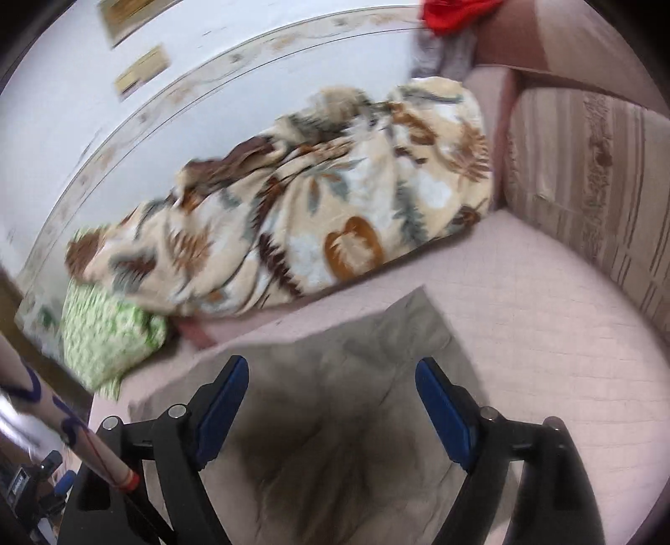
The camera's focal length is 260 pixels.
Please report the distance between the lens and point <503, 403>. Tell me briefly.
That's 0.26m.

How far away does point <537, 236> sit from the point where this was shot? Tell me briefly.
About 0.42m from the camera.

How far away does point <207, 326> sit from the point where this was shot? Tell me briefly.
Estimated at 0.54m.

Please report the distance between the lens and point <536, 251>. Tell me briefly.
The depth is 0.40m.

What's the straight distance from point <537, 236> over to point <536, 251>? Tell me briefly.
approx 0.06m

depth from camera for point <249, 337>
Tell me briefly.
Roughly 0.54m.

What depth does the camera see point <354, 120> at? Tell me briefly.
It's about 0.50m away.

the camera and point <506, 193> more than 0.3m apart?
yes

